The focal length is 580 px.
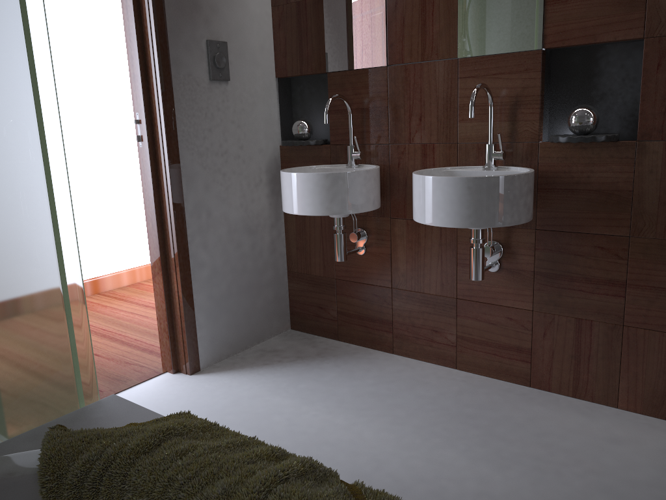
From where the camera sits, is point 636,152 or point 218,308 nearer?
point 636,152

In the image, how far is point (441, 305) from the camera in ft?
8.04

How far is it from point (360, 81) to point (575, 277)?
46.6 inches

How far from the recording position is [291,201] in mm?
2304

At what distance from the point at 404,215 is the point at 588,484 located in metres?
1.23

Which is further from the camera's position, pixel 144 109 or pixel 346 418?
pixel 144 109

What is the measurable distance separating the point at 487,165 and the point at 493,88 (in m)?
0.29

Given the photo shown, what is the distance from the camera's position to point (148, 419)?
4.05ft

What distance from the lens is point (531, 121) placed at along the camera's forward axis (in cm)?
207

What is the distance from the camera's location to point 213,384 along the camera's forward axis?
7.96ft

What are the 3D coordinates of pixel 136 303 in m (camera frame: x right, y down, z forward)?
(-1.23, 0.33, 3.60)

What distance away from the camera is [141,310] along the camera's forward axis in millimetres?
3451

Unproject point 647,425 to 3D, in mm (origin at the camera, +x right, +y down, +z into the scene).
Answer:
(1075, 599, 1971)

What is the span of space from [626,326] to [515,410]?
19.2 inches

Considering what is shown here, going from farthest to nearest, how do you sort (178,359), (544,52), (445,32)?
(178,359) → (445,32) → (544,52)

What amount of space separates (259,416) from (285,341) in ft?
2.45

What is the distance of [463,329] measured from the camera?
7.90ft

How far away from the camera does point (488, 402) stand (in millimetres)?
2178

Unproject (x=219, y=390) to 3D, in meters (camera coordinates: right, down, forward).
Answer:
(-0.47, 0.58, 2.37)

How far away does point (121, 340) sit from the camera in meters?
2.96

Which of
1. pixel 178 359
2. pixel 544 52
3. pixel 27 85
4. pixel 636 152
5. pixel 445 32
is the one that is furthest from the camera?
pixel 178 359

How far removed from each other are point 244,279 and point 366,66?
1.11 metres

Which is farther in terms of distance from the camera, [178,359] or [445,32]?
[178,359]
